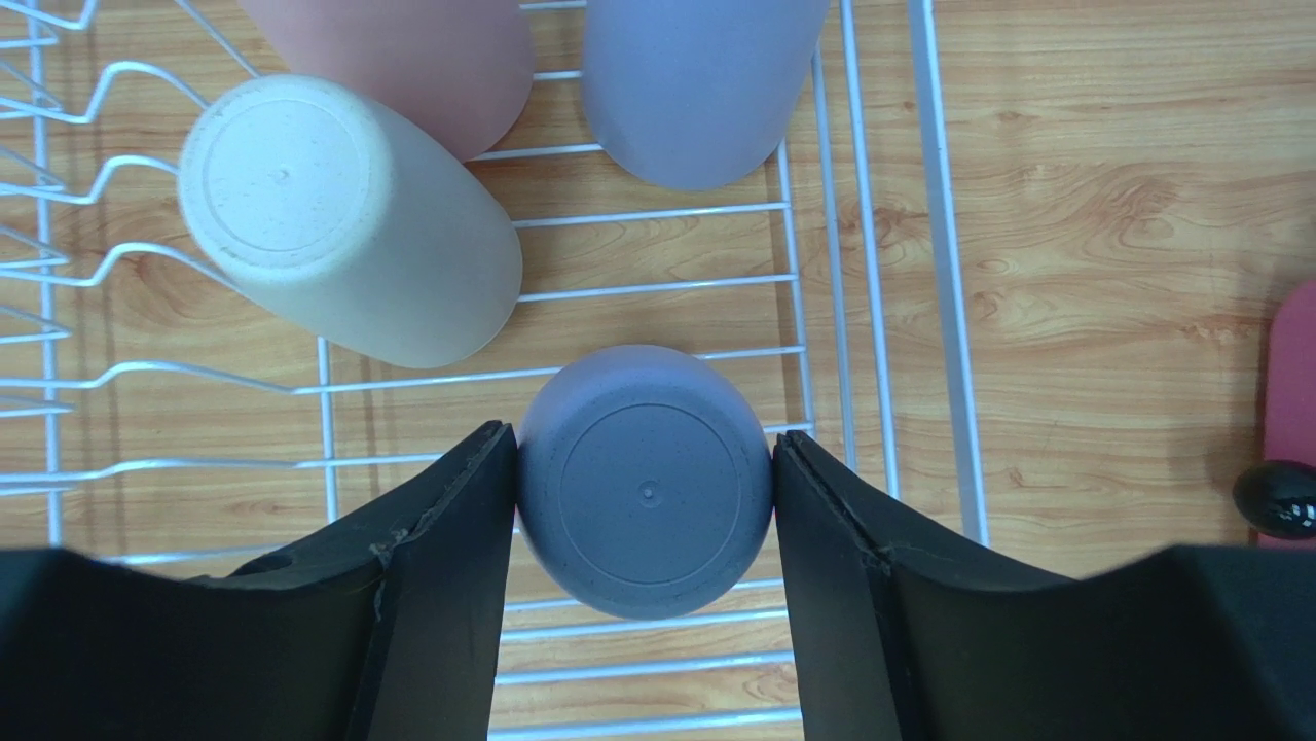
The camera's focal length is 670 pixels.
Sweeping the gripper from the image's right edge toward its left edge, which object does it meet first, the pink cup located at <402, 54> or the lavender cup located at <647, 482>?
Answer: the lavender cup
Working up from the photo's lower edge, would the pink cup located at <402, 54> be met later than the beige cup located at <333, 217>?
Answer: yes
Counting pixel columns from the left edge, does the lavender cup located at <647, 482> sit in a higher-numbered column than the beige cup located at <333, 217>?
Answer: yes
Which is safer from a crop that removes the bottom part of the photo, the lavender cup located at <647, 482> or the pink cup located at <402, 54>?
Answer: the pink cup
